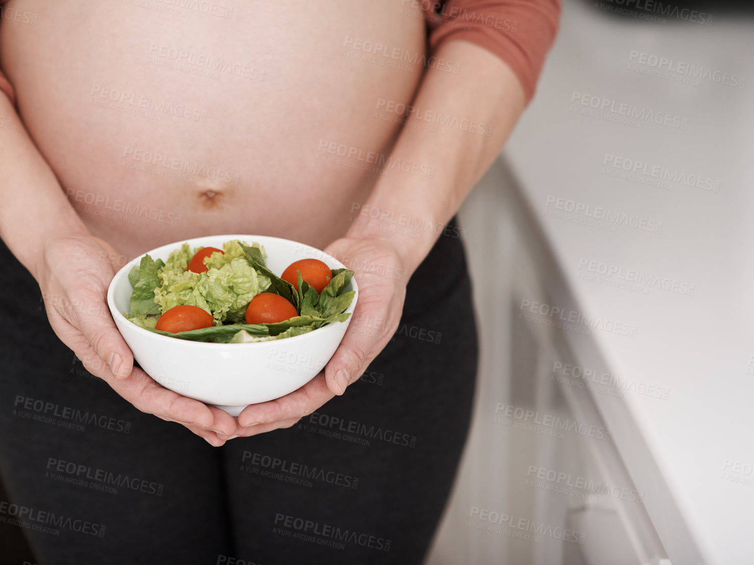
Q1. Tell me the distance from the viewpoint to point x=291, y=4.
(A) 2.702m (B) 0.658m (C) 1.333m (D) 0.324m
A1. B

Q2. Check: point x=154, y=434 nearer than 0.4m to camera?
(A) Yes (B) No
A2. B

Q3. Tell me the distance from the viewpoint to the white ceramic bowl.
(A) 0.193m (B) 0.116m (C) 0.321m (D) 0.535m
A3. D

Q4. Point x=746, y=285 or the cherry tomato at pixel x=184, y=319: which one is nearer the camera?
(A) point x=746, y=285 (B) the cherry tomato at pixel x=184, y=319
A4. B

